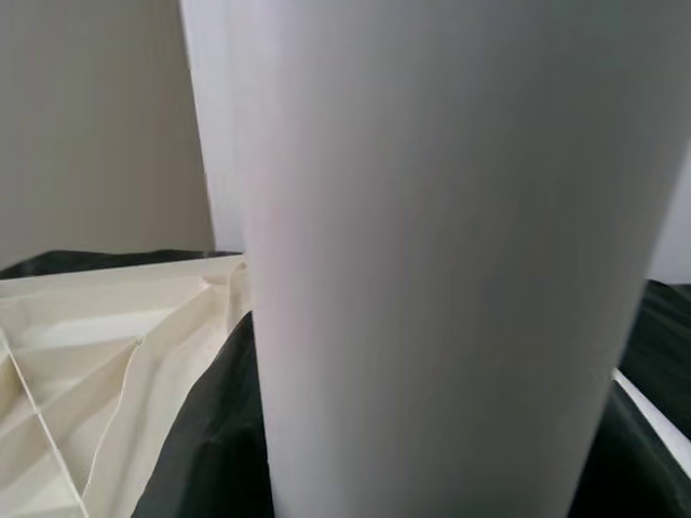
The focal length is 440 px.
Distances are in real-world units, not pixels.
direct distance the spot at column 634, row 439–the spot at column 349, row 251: 0.051 m
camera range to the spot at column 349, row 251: 0.048 m
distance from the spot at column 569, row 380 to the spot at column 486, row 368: 0.012 m
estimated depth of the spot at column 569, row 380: 0.054 m
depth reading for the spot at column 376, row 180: 0.045 m
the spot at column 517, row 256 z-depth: 0.046 m
